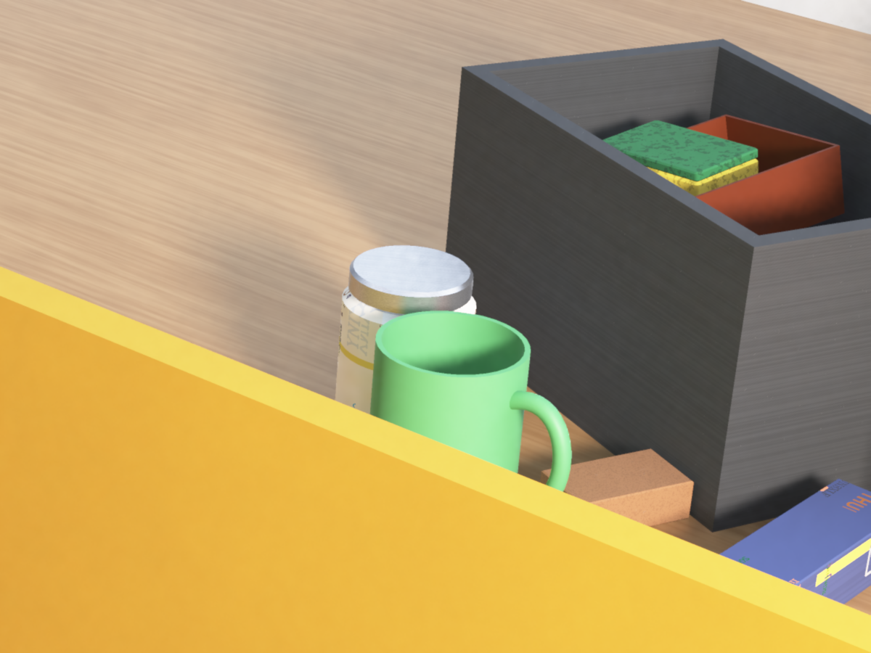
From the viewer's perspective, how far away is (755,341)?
1255mm

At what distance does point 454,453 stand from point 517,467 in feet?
1.483

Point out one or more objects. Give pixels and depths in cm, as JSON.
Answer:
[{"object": "box", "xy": [632, 487], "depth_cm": 128.7}]

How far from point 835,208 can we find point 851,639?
71.9 cm

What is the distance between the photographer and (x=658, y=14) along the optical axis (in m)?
2.185

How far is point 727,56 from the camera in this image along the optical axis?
1533 mm

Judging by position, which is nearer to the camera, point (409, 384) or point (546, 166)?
point (409, 384)

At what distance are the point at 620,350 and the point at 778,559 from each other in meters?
0.194

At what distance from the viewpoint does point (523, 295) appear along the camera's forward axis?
1.434 meters

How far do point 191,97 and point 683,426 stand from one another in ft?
2.291

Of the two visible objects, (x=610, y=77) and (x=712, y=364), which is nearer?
(x=712, y=364)

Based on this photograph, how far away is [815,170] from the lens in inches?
55.32

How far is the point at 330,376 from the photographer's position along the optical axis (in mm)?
1436

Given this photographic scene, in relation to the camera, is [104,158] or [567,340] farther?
[104,158]

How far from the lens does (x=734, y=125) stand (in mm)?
1489

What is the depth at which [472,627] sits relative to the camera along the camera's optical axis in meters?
0.819

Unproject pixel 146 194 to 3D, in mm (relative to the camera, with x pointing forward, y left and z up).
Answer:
(1682, 205, 94)

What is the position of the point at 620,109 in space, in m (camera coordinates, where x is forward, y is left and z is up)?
(1.519, -0.119, 0.140)
